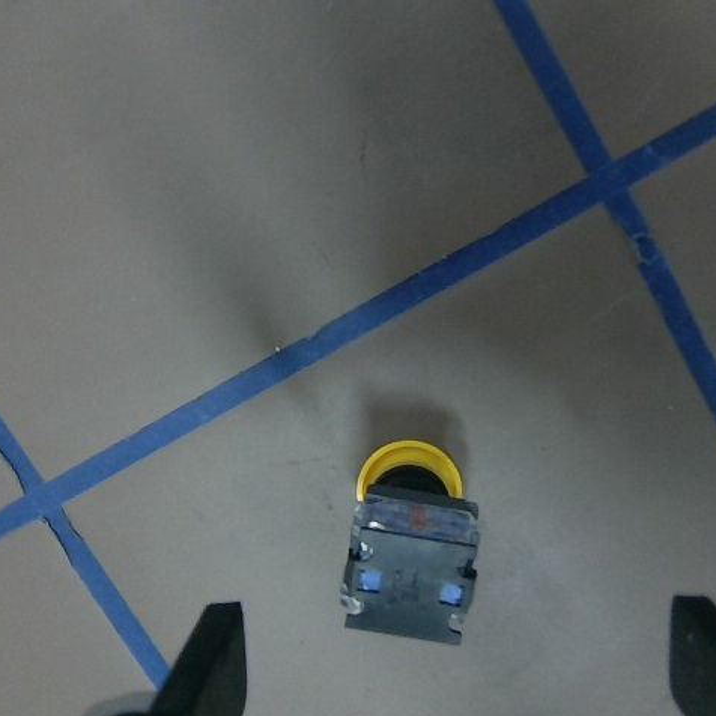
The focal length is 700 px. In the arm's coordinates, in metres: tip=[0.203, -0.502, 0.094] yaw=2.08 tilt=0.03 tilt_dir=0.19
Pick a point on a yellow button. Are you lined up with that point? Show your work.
Yellow button: at (409, 561)
Where the gripper would land: (444, 550)
Error right in the image ≈ -0.010 m
Error up in the image ≈ -0.003 m
Image right, in the arm's axes = (cos(yaw), sin(yaw)) = (cos(2.08), sin(2.08)) = (-0.487, 0.873)
Image up, in the arm's axes = (-sin(yaw), cos(yaw)) = (-0.873, -0.487)
Move = error right × image right + error up × image up = -0.010 × (-0.487, 0.873) + (-0.003) × (-0.873, -0.487) = (0.007, -0.007) m
New position = tip + move = (0.203, -0.502) + (0.007, -0.007) = (0.210, -0.509) m
Length of the move = √(0.007² + (-0.007)²) = 0.010 m
Lined up (within 0.02 m)? 0.010 < 0.02, so yes
